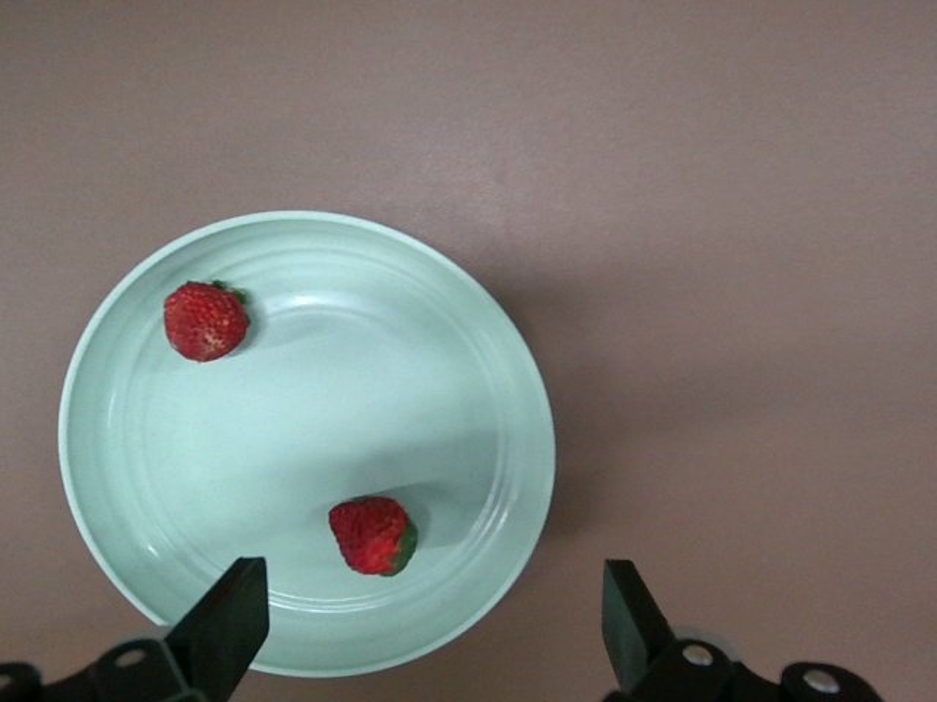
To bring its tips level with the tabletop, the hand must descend 4 inches.
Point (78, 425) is 1 inch above the tabletop.
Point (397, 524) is 1 inch above the tabletop.
